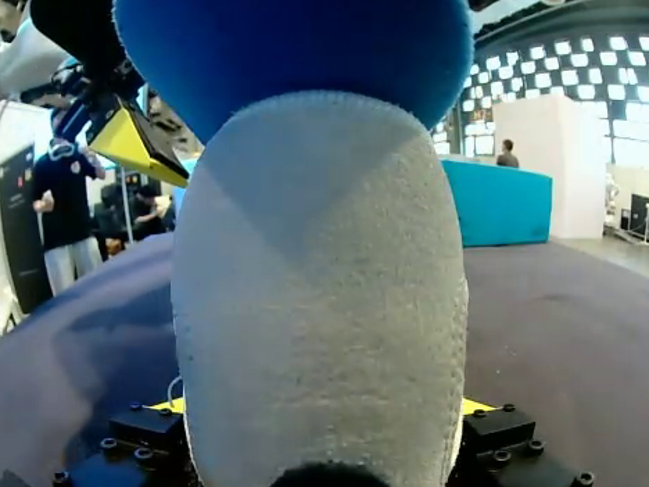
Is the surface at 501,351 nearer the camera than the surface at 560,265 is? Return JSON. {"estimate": true}
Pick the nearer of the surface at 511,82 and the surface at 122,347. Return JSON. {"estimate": "surface at 122,347"}
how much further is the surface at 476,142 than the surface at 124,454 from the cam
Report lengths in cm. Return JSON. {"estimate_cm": 510.2}
